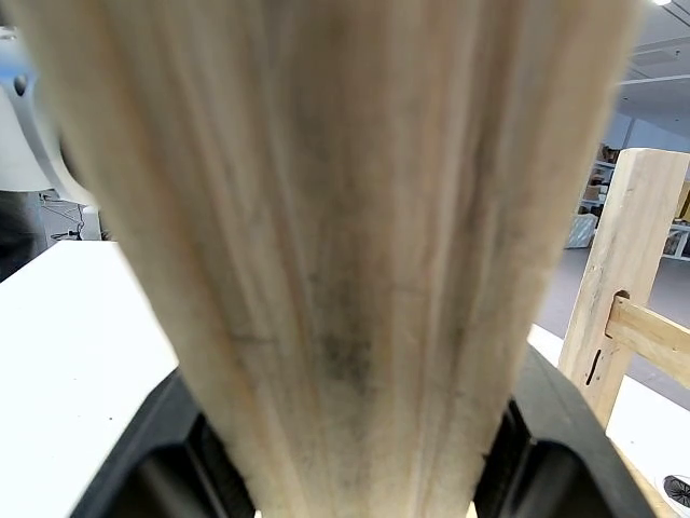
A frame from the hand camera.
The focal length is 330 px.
1. What depth does the camera see point (79, 463) at? Answer in a sentence.
I'd estimate 22.4 centimetres.
2. What depth does the camera see point (666, 342) at? Answer in a sentence.
I'd estimate 19.7 centimetres.
3. What depth does the camera see point (662, 463) at? Answer in a sentence.
I'd estimate 26.5 centimetres.
4. What depth does the camera see point (80, 321) at? Answer in a sentence.
I'd estimate 38.8 centimetres.
5. What depth does the camera see point (661, 220) at? Answer in a sentence.
I'd estimate 20.8 centimetres.
6. What depth does the camera see point (94, 411) at? Answer in a sentence.
I'd estimate 26.9 centimetres.
7. What's the distance to point (102, 424) from the camera position? Answer in a sentence.
Its depth is about 25.7 centimetres.
